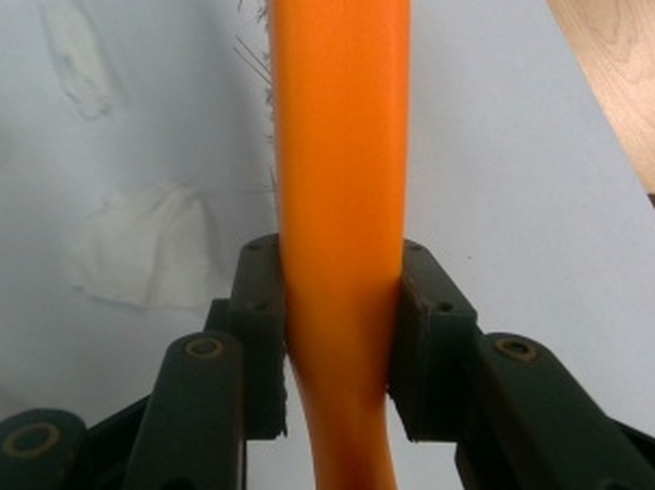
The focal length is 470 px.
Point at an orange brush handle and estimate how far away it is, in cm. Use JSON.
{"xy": [338, 26], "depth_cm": 7.2}
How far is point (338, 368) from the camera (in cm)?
8.8
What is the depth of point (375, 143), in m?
0.077
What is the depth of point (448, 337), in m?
0.075
